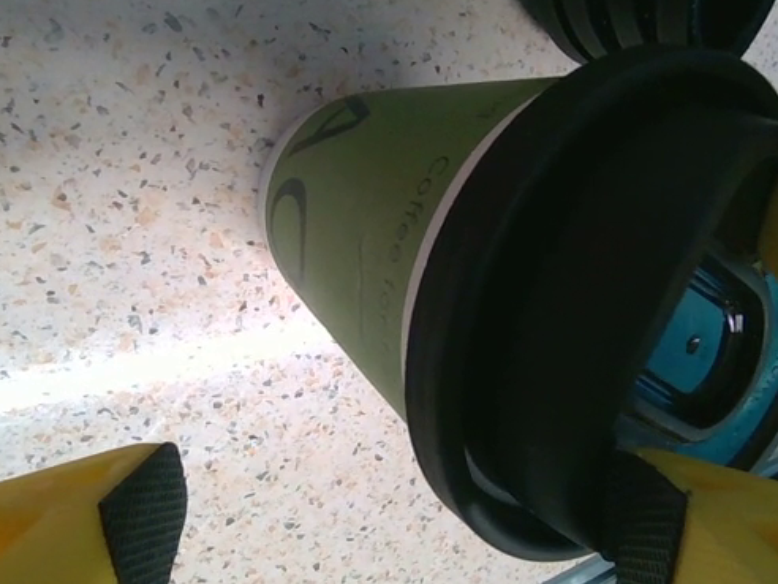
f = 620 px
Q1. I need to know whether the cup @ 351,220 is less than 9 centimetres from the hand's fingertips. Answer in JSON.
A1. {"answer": true}

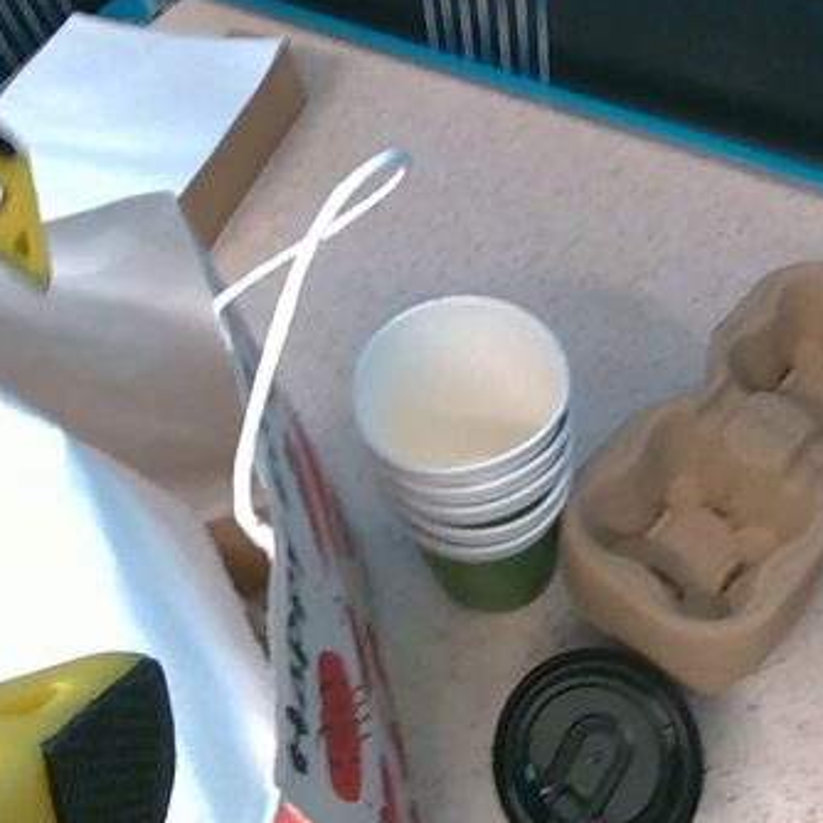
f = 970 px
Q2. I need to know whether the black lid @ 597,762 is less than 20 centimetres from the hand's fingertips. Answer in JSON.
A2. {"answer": false}

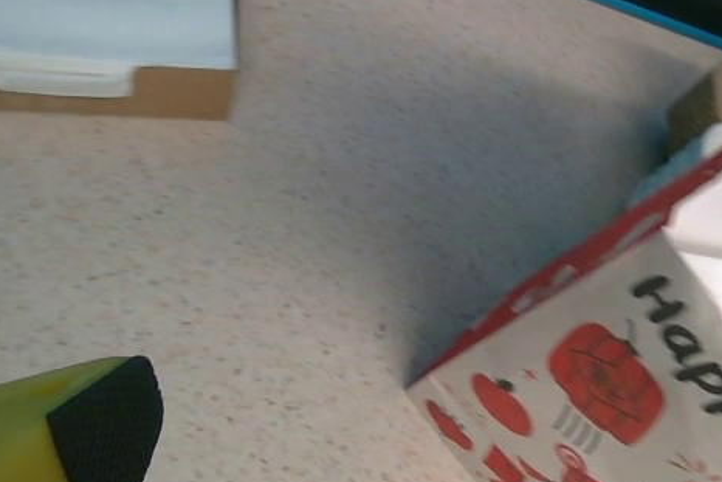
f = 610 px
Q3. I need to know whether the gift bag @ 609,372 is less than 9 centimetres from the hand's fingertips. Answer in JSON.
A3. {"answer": false}

